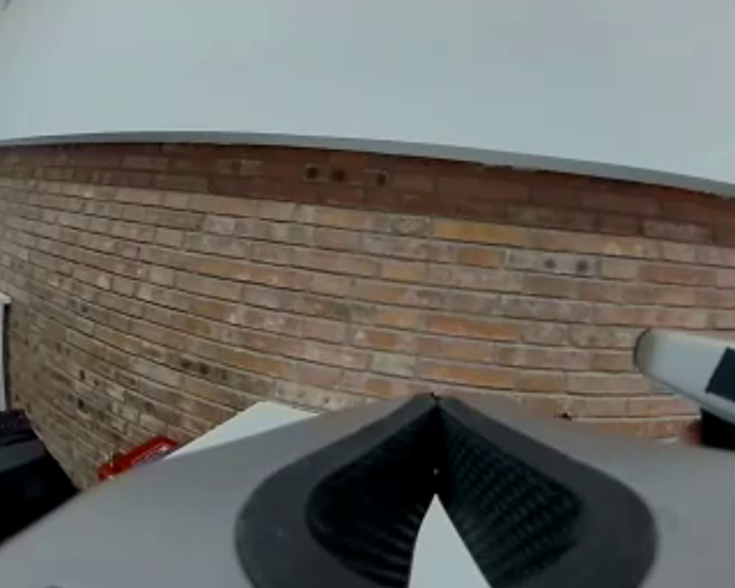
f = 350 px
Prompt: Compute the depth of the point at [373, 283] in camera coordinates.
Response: About 88.4 cm from the camera.

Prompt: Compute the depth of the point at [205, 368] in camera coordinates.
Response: About 100.3 cm from the camera.

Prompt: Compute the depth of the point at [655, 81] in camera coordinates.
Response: About 55.3 cm from the camera.

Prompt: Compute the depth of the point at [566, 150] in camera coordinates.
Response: About 63.0 cm from the camera.

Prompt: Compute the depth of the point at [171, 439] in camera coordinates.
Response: About 104.2 cm from the camera.

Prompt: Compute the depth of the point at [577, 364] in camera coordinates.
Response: About 77.3 cm from the camera.

